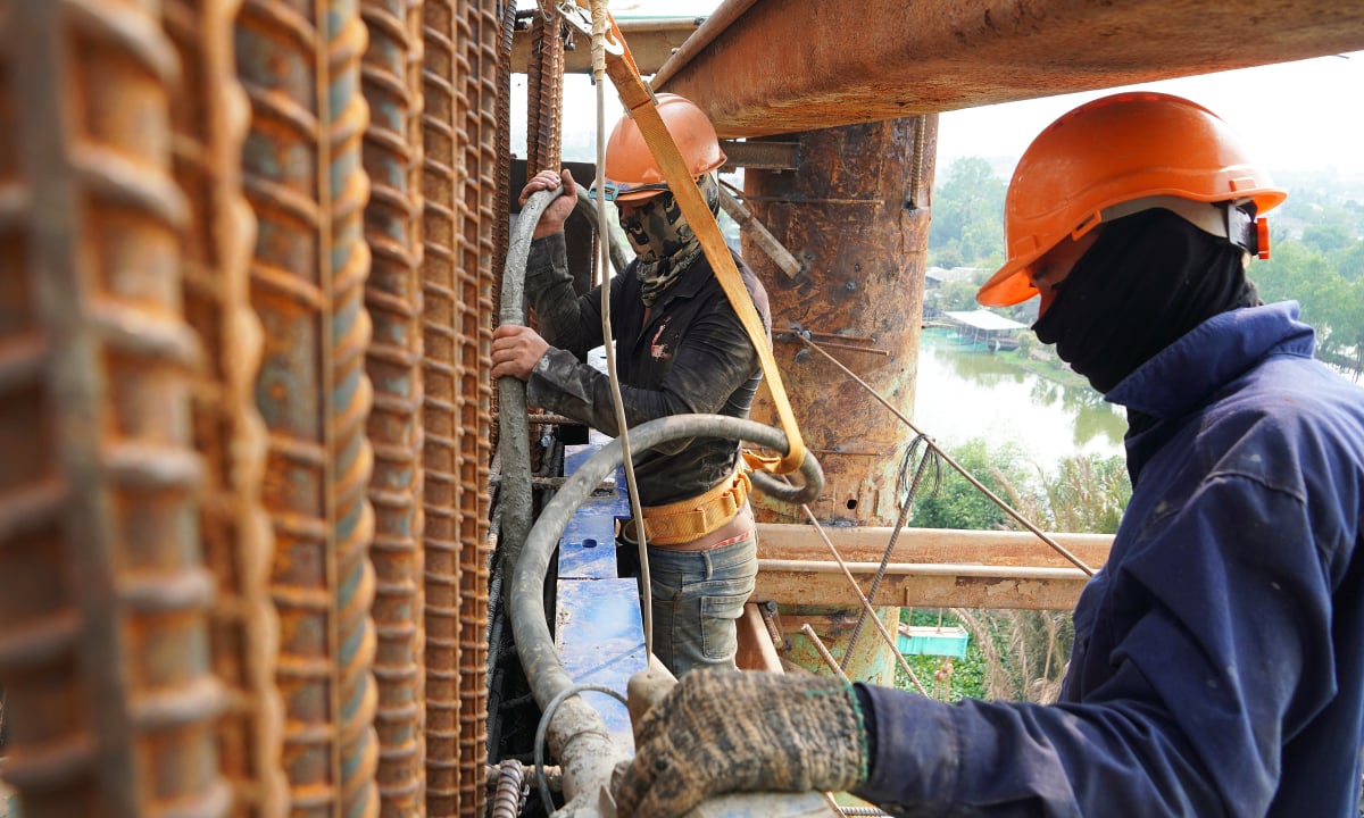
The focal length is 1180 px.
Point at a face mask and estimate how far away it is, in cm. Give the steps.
Location: (1139, 293)
Endpoints: (1044, 342), (1227, 241)
Size in the image = sqrt((1227 - 1044)**2 + (342 - 241)**2) = 209 px
Real size ~ 20.8 cm
Distance = focal length * real size / size in the image = 1180 * 20.8 / 209 = 117.4 cm
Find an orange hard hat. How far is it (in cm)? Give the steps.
Location: (1120, 176)
Endpoints: (1005, 223), (1232, 132)
Size in the image = sqrt((1232 - 1005)**2 + (223 - 132)**2) = 245 px
Real size ~ 24.7 cm
Distance = focal length * real size / size in the image = 1180 * 24.7 / 245 = 119.0 cm
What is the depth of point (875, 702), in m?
0.951
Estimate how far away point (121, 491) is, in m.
0.534
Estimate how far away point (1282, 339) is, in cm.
110.8
